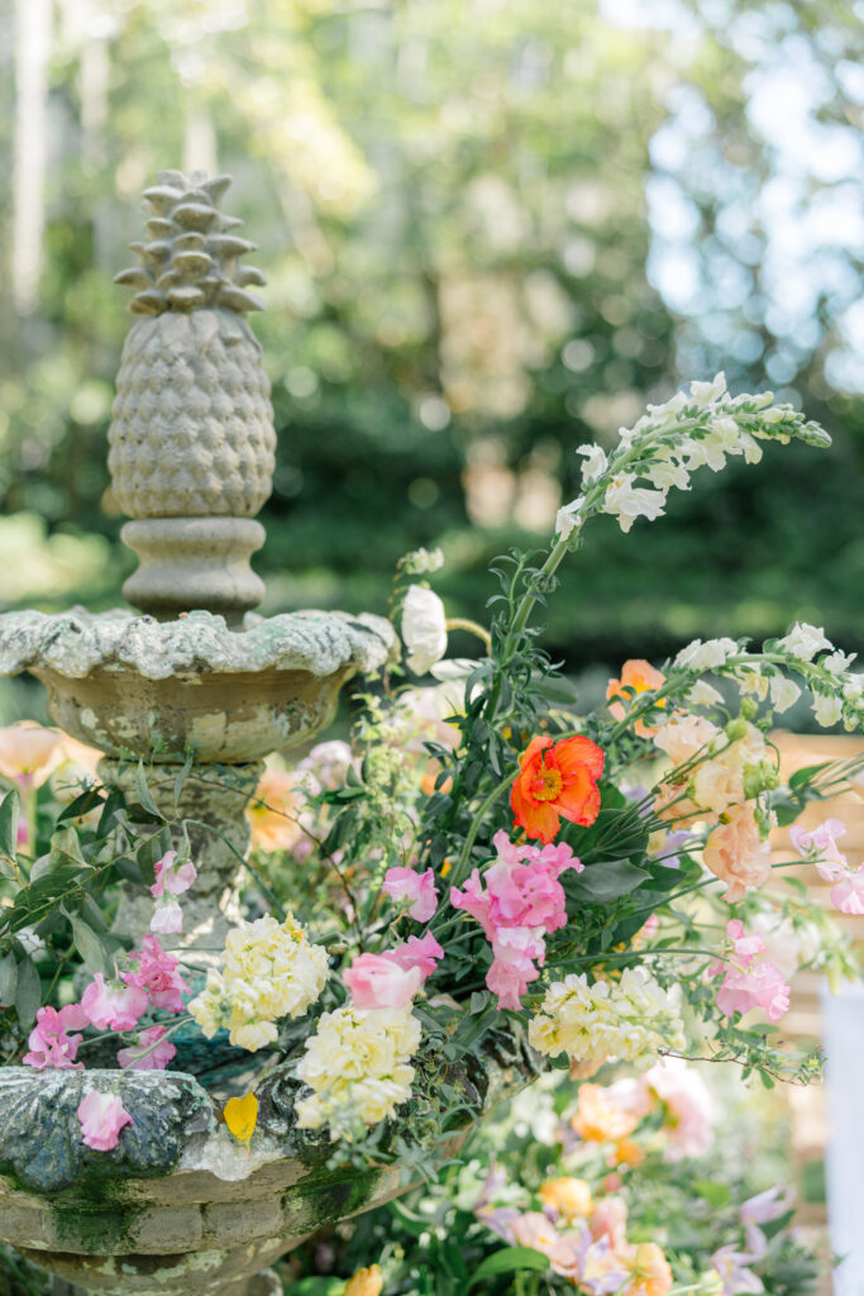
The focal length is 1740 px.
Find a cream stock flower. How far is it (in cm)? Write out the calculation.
Position in the image: (606, 1019)
Opposite edges: (530, 1023), (679, 1018)
Apparent size = sqrt((679 - 530)^2 + (1023 - 1018)^2) = 149 px
Physical size: about 9.4 cm
Depth = focal length * physical size / apparent size = 1740 * 9.4 / 149 = 109.8 cm
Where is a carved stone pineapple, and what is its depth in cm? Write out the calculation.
Position in the image: (191, 409)
Opposite edges: (191, 179), (195, 606)
Apparent size = sqrt((195 - 191)^2 + (606 - 179)^2) = 427 px
Physical size: about 32.3 cm
Depth = focal length * physical size / apparent size = 1740 * 32.3 / 427 = 131.6 cm
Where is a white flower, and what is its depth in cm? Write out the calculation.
Position in the image: (358, 1067)
Opposite edges: (309, 1128), (409, 1005)
Apparent size = sqrt((409 - 309)^2 + (1128 - 1005)^2) = 159 px
Physical size: about 9.1 cm
Depth = focal length * physical size / apparent size = 1740 * 9.1 / 159 = 99.6 cm
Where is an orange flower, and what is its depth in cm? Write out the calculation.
Position in the image: (555, 786)
Opposite edges: (529, 835), (586, 738)
Apparent size = sqrt((586 - 529)^2 + (835 - 738)^2) = 113 px
Physical size: about 7.0 cm
Depth = focal length * physical size / apparent size = 1740 * 7.0 / 113 = 107.8 cm
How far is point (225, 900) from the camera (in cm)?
134.6
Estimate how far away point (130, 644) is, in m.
1.161
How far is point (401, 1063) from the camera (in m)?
1.027
